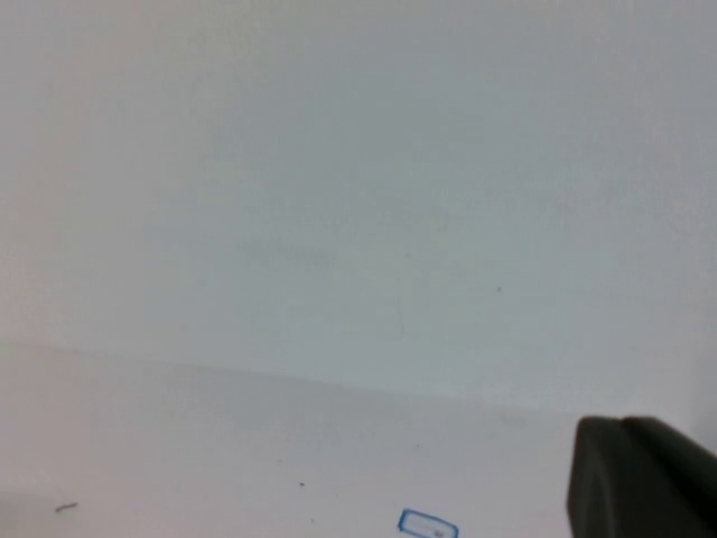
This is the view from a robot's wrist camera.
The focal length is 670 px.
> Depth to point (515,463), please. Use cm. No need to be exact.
53 cm
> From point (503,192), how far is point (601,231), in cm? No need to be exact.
9 cm
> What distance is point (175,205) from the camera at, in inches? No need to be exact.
22 in
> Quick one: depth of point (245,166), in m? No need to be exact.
0.54 m
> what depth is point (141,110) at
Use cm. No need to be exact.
53 cm
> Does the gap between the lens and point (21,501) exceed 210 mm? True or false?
True
